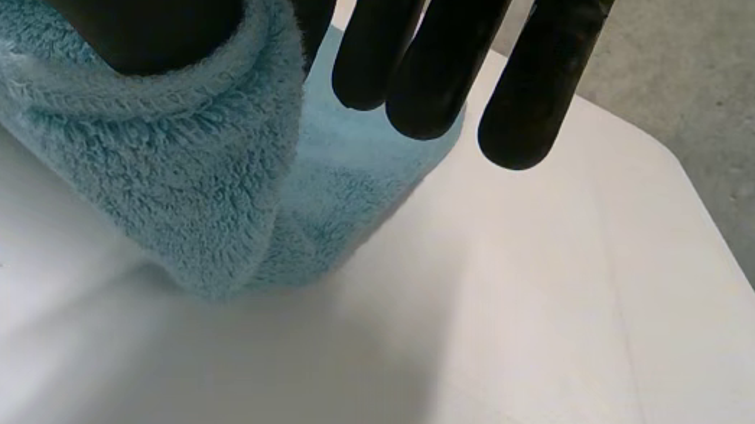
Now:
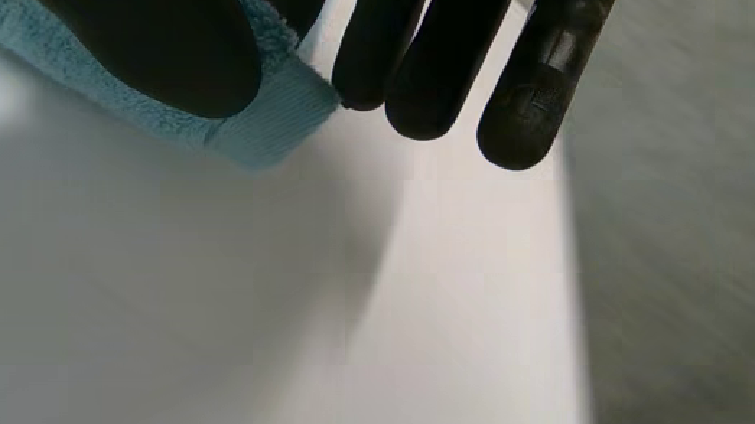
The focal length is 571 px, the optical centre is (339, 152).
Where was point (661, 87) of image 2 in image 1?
out of view
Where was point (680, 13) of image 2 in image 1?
out of view
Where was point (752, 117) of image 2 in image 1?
out of view
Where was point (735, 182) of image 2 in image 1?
out of view
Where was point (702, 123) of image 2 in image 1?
out of view
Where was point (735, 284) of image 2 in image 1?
out of view
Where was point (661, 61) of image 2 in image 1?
out of view
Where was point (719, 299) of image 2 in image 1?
out of view
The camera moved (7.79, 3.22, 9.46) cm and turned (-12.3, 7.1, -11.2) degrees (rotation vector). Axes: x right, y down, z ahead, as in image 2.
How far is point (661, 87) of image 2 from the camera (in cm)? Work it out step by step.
Same point in image 1: out of view, so can't triangulate
Depth by eye ≈ 59.7 cm
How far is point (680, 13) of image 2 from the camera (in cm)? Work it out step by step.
Same point in image 1: out of view, so can't triangulate
Depth by eye ≈ 55.7 cm
